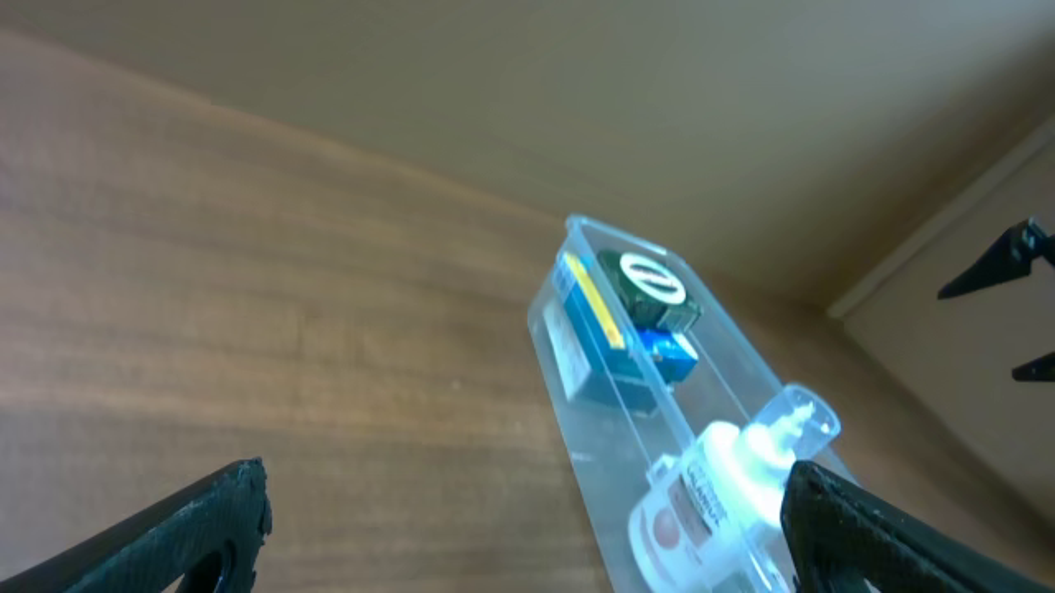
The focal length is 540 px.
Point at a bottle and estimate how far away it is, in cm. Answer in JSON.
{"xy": [704, 518], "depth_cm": 24.3}
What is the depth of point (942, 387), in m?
0.839
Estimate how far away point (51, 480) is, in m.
0.207
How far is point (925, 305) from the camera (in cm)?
89.5
